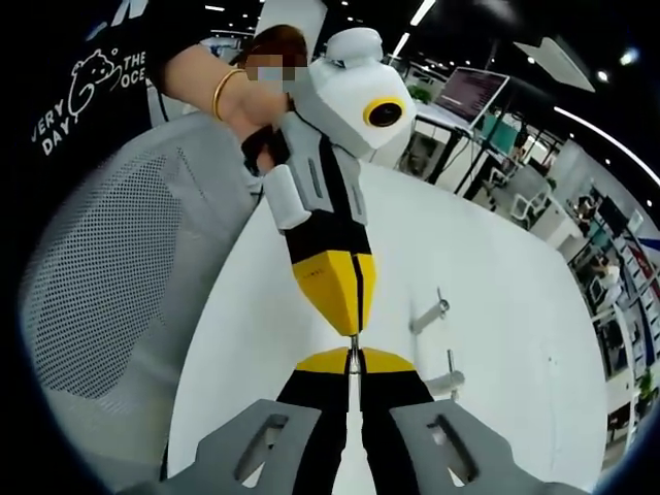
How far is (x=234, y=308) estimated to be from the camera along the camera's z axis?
202 millimetres

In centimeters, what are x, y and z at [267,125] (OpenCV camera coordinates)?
(-5.2, -8.6, 12.4)

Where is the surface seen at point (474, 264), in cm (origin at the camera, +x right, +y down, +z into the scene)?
(24.7, 2.4, 36.0)

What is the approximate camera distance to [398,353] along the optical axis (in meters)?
0.216

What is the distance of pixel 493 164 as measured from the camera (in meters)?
1.677

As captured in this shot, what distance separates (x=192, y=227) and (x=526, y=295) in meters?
0.621

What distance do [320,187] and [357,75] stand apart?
69 millimetres

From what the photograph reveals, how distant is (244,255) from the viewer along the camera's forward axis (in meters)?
0.248

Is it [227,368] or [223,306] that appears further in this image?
[223,306]

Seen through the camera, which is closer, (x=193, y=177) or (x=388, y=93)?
(x=388, y=93)

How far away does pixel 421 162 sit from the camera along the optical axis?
7.294 feet

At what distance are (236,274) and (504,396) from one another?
0.393 metres

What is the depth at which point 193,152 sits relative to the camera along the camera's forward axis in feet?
0.672

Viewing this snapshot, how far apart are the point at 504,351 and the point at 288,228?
35.2 cm

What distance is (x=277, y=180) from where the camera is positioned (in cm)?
9.6

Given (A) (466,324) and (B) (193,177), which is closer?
(B) (193,177)

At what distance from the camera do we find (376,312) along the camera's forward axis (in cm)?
24.5

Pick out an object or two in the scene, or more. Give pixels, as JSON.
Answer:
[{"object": "gold bangle", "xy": [216, 96]}]
